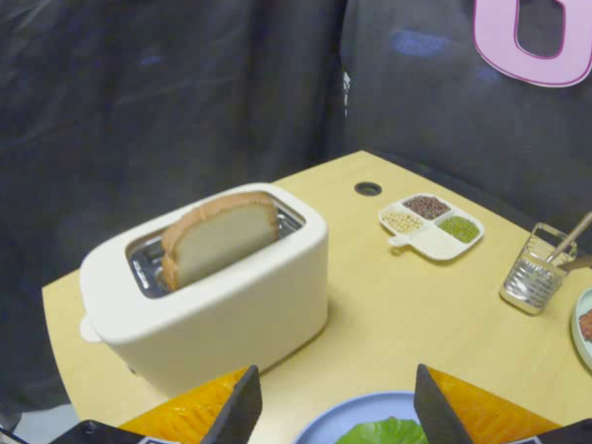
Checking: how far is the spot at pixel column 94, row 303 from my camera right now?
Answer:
I'd estimate 7.9 in.
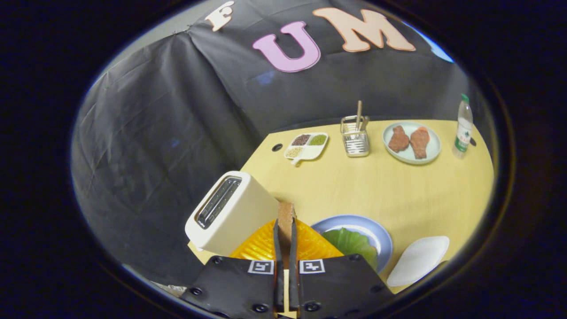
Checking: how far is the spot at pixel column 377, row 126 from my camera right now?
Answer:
I'd estimate 18.2 in.
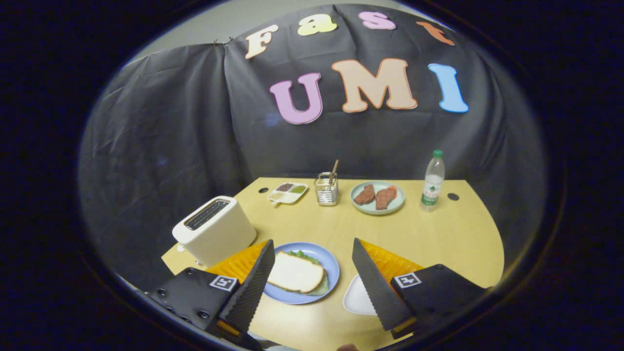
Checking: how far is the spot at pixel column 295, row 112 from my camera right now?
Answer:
I'd estimate 29.3 in.
